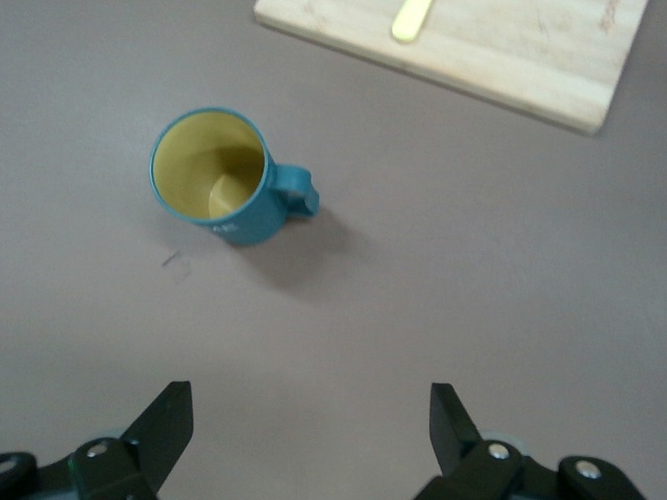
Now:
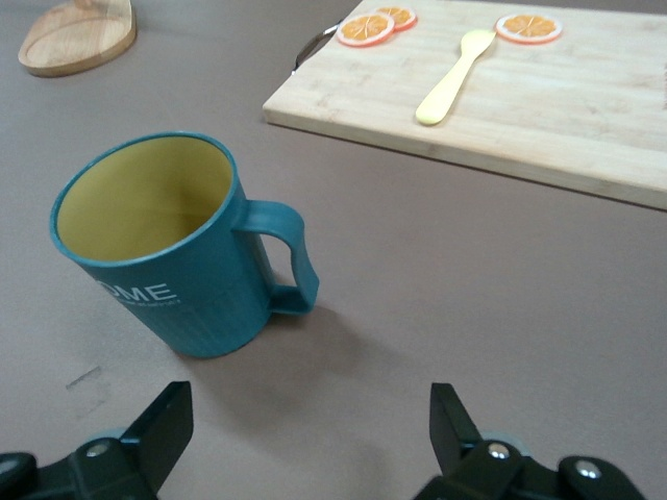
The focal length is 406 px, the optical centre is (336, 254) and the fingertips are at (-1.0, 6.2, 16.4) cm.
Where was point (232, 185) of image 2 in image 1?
[266, 160]
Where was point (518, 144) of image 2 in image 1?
[473, 65]
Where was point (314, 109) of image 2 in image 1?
[302, 16]
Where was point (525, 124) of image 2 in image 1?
[483, 42]
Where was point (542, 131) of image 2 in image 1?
[495, 51]
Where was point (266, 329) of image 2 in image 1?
[284, 225]
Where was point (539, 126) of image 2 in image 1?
[493, 45]
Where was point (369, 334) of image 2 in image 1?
[354, 227]
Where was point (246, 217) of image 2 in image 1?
[275, 178]
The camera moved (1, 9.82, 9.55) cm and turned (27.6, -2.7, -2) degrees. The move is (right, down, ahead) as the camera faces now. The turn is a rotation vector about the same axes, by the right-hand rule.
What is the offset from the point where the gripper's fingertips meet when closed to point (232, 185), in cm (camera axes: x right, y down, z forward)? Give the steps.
Same point in image 1: (266, 160)
Lens distortion: small
Corrected for the turn = (266, 160) rotated by (-27.6, 2.7, 2) degrees = (285, 357)
Shift in y = 357 - 185 = 172 px
Pixels from centre = 357 - 254 = 103 px
Depth = (focal length * move down - pixels from centre * move ahead) / shift = (406 * 9.82 - 103 * 9.55) / 172 = (3986.92 - 983.65) / 172 = 3003.27 / 172 = 17.5 cm
Right of the camera = (x - centre x) * depth / focal length = (232 - 336) * 17.5 / 406 = -4.5 cm
Down from the camera = (y - centre y) * depth / focal length = (185 - 254) * 17.5 / 406 = -3.0 cm
Offset = (right, down, depth) - fingertips = (-4.5, -3.0, 17.5) - (-1.0, 6.2, 16.4) = (-3.5, -9.2, 1.1) cm
If I closed now, would that point be between the fingertips? no
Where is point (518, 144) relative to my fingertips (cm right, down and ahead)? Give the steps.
Same point in image 1: (473, 65)
Lens distortion: small
Corrected for the turn = (473, 65) rotated by (-27.6, 2.7, 2) degrees = (484, 276)
Shift in y = 276 - 144 = 132 px
Pixels from centre = 276 - 254 = 22 px
Depth = (focal length * move down - pixels from centre * move ahead) / shift = (406 * 9.82 - 22 * 9.55) / 132 = (3986.92 - 210.1) / 132 = 3776.82 / 132 = 28.6 cm
Right of the camera = (x - centre x) * depth / focal length = (518 - 336) * 28.6 / 406 = 12.8 cm
Down from the camera = (y - centre y) * depth / focal length = (144 - 254) * 28.6 / 406 = -7.7 cm
Offset = (right, down, depth) - fingertips = (12.8, -7.7, 28.6) - (-1.0, 6.2, 16.4) = (13.8, -13.9, 12.2) cm
If I closed now, would that point be between the fingertips? no
